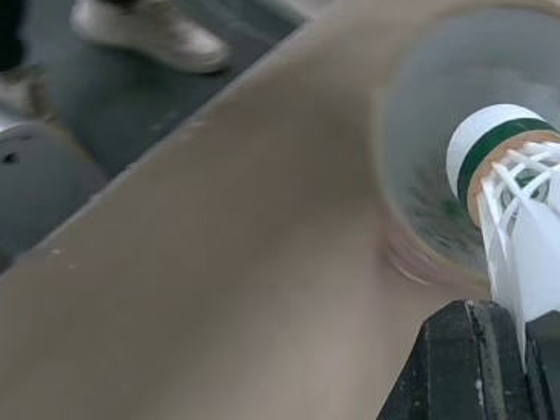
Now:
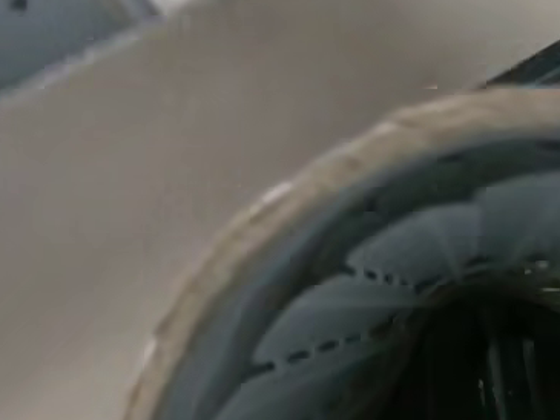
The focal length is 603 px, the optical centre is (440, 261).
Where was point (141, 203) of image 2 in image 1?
[231, 219]
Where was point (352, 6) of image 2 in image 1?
[320, 80]
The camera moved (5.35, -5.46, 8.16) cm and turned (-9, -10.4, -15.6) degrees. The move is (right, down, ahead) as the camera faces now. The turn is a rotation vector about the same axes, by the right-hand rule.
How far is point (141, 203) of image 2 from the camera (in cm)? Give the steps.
In image 1: (231, 219)
Lens distortion: small
With the camera's turn undone = (231, 219) rotated by (9, 10.4, 15.6) degrees = (373, 87)
Shift in x = 373 - 141 = 232 px
Pixels from centre = 373 - 440 = -67 px
Depth = (focal length * move right - pixels from centre * move ahead) / shift = (603 * 5.35 - (-67) * 8.16) / 232 = (3226.05 - (-546.72)) / 232 = 3772.77 / 232 = 16.3 cm
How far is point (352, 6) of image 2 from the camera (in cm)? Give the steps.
In image 1: (320, 80)
Lens distortion: small
With the camera's turn undone = (320, 80) rotated by (9, 10.4, 15.6) degrees = (495, -38)
Shift in x = 495 - 352 = 143 px
Pixels from centre = 495 - 440 = 55 px
Depth = (focal length * move right - pixels from centre * move ahead) / shift = (603 * 5.35 - 55 * 8.16) / 143 = (3226.05 - 448.8) / 143 = 2777.25 / 143 = 19.4 cm
